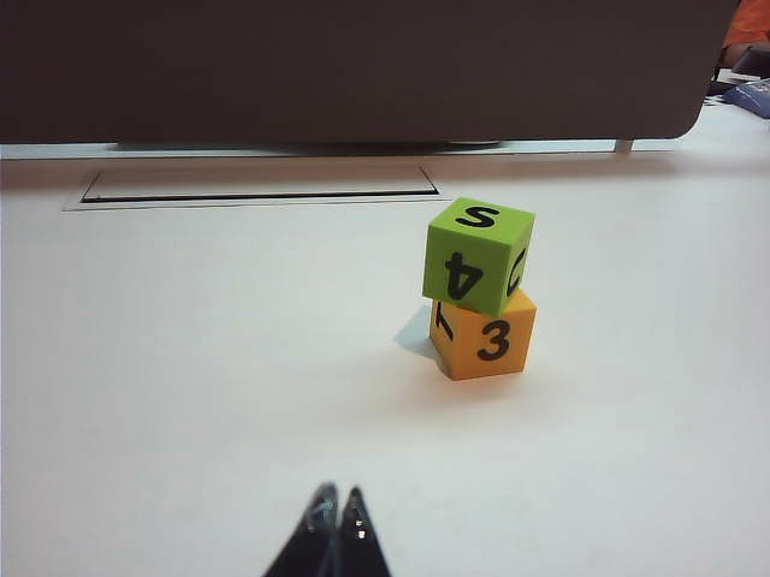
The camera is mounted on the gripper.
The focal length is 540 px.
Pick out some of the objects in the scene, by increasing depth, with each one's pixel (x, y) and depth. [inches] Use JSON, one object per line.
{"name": "green cube", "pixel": [477, 251], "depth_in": 12.3}
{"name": "orange cube", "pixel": [471, 344], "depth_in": 13.4}
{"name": "black monitor", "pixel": [135, 71], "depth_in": 23.9}

